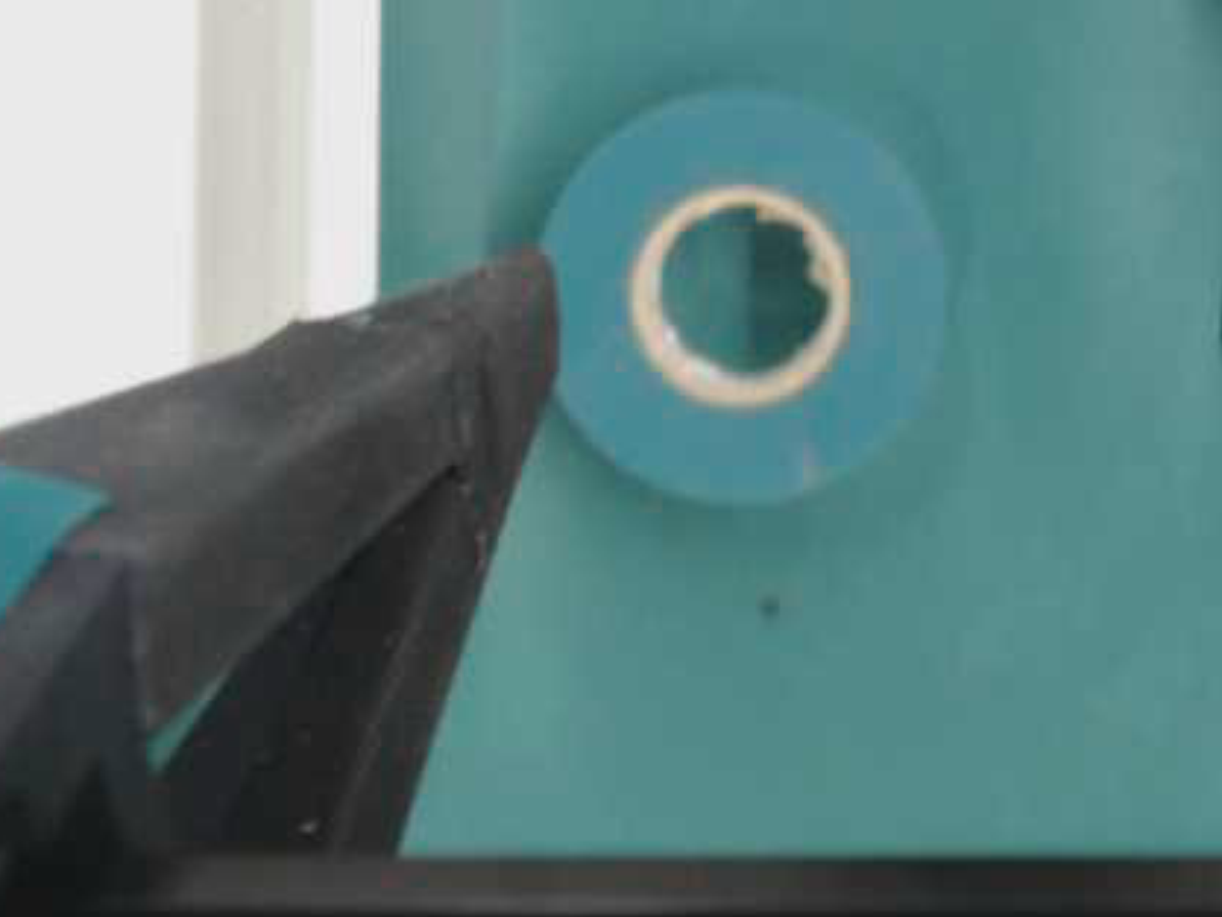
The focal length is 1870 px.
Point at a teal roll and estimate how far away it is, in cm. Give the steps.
Position in the image: (698, 423)
Edge pixels: (728, 90), (767, 502)
Size in the image = sqrt((767 - 728)**2 + (502 - 90)**2) = 414 px
Actual size ~ 7.5 cm
Depth = focal length * actual size / size in the image = 1870 * 7.5 / 414 = 33.9 cm
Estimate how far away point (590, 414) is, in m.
0.335
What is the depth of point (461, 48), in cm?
33.6
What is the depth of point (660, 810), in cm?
34.1
